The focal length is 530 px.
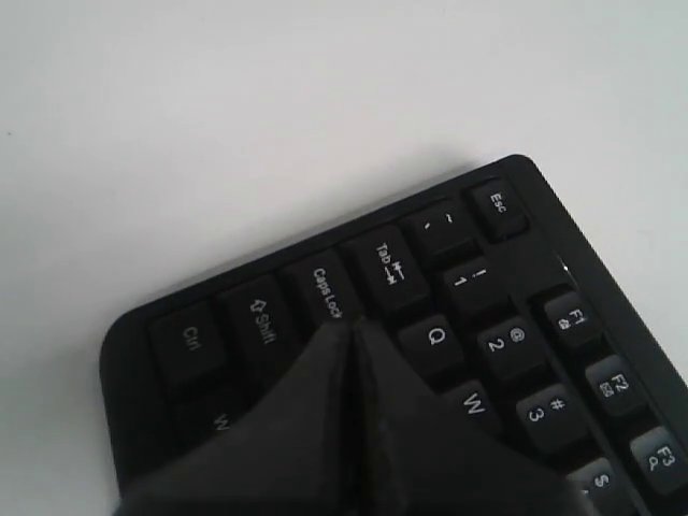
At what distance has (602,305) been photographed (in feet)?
0.48

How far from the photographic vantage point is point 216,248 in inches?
6.68

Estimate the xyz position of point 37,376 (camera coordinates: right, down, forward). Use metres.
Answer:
(-0.087, 0.040, 0.152)

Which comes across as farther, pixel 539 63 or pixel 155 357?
pixel 539 63

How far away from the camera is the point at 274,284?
5.80 inches

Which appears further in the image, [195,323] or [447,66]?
[447,66]

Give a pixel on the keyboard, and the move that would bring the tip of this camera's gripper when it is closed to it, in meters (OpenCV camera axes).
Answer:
[452,259], offset (0.029, -0.027, 0.031)

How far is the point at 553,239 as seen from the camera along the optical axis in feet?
0.51

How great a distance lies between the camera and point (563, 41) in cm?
21.2

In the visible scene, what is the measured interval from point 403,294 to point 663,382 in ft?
0.23

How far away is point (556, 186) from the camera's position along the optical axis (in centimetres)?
18.6

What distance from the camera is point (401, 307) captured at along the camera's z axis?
0.473ft

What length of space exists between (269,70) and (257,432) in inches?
6.21

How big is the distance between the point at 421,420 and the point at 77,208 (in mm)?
144

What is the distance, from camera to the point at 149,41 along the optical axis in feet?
0.66

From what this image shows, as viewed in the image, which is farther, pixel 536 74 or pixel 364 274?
pixel 536 74

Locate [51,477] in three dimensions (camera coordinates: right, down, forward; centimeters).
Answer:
(-7.7, 6.4, 14.2)

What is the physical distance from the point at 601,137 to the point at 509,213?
0.217 ft
